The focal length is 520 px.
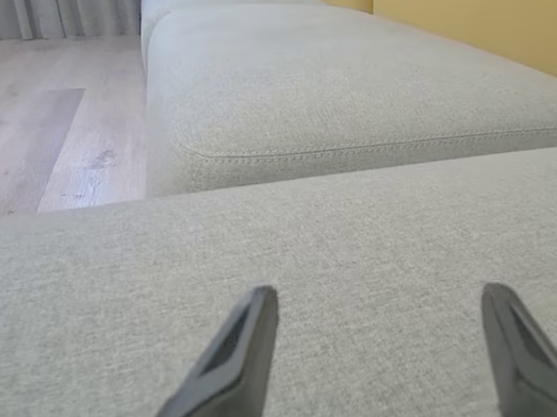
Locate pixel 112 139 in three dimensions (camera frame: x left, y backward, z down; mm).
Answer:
(460, -1616, -189)

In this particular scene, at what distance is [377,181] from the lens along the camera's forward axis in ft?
1.01

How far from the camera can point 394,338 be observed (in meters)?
0.16

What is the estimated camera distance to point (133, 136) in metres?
1.65

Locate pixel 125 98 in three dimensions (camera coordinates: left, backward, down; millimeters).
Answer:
(530, -2030, -385)

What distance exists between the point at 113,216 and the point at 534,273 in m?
0.20

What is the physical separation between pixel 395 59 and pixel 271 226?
0.51 meters

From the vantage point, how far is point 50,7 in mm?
3263

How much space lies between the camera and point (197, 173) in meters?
0.49

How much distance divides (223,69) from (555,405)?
662mm

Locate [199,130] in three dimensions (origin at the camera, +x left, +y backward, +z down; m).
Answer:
(0.072, -0.529, -0.073)

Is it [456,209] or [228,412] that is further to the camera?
[456,209]

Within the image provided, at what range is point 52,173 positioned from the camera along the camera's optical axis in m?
1.39

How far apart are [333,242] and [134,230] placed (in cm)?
9.5

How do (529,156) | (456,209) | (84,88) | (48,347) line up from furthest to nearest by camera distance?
(84,88)
(529,156)
(456,209)
(48,347)

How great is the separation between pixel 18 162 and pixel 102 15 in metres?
2.12

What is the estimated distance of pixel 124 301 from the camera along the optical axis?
195 millimetres

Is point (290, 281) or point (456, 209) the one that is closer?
point (290, 281)

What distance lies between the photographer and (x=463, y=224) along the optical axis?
0.23 metres

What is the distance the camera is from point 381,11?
1.44 meters

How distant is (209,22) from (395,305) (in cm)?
99.8

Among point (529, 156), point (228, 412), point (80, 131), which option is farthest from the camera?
point (80, 131)
